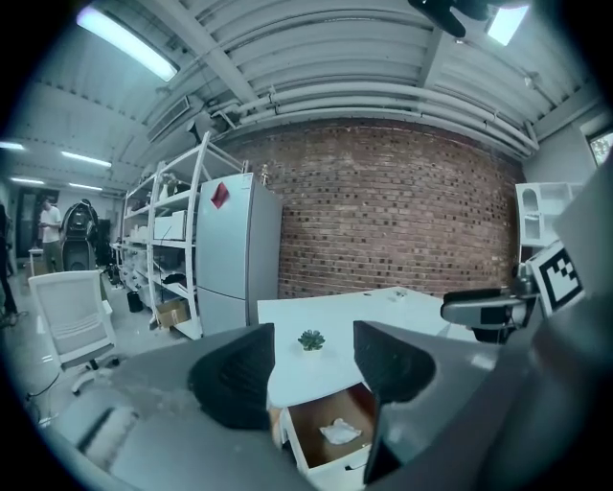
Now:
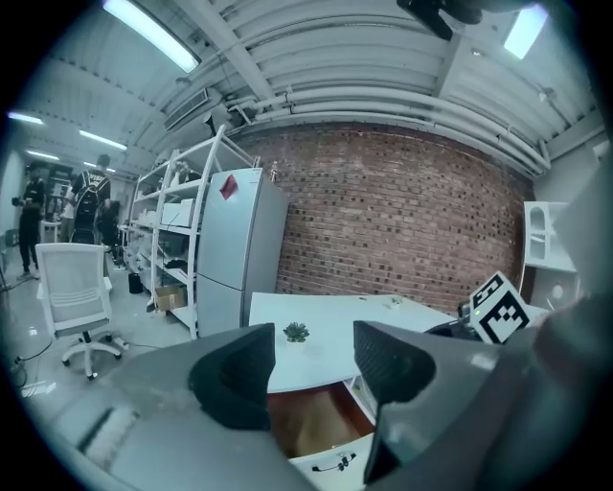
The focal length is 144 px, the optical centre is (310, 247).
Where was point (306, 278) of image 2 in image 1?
[308, 279]
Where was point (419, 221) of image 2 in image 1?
[414, 211]
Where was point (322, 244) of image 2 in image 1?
[320, 243]
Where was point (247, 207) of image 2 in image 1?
[241, 214]
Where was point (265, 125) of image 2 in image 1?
[250, 128]
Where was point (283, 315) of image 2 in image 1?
[292, 321]
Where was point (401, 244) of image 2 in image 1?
[399, 236]
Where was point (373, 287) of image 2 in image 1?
[375, 281]
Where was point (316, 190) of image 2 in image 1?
[309, 190]
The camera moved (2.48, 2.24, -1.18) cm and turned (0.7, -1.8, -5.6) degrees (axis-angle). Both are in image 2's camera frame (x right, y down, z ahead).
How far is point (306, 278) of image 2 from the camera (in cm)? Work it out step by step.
In image 1: (308, 279)
Lens distortion: small
Without the rotation = (308, 279) rotated by (-0.7, 1.8, 5.6) degrees = (309, 281)
Disparity in x = 309 − 306 = 3 px, too small to triangulate
Estimated depth ≈ 135.2 cm
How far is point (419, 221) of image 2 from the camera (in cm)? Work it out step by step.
In image 1: (414, 211)
Lens distortion: too large to triangulate
Estimated depth ≈ 109.1 cm
